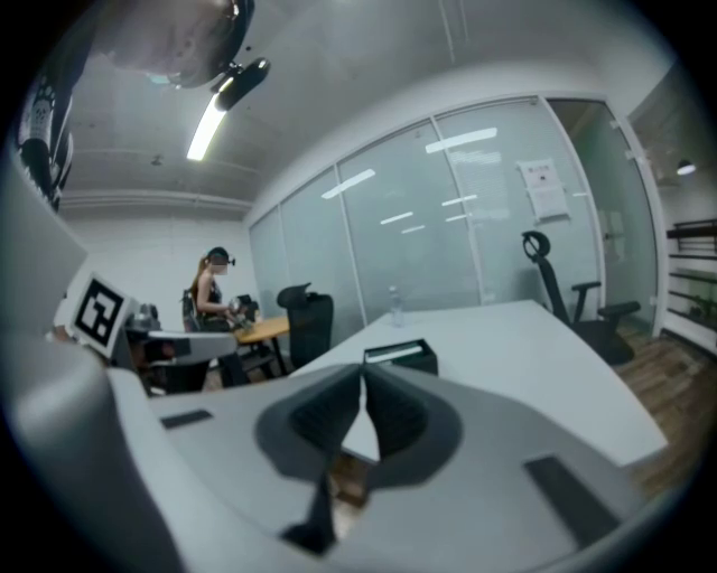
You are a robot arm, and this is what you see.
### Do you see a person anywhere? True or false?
True.

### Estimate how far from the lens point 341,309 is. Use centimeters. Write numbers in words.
One hundred eighty-eight centimetres.

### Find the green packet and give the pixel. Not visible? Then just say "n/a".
n/a

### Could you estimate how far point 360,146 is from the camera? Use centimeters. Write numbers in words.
One hundred forty-seven centimetres.

